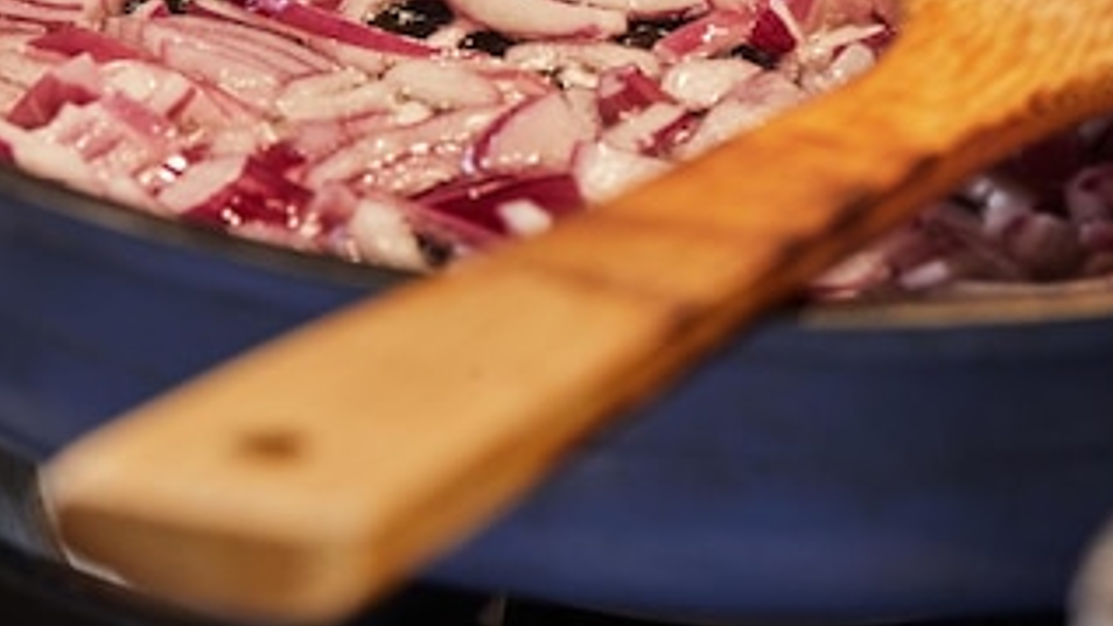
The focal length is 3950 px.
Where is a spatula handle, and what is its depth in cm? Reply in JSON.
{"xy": [488, 365], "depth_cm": 46.0}
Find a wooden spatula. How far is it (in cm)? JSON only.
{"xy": [761, 211], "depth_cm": 50.3}
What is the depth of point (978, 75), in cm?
57.3
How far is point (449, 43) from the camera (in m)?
0.72
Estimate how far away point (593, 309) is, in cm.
47.4
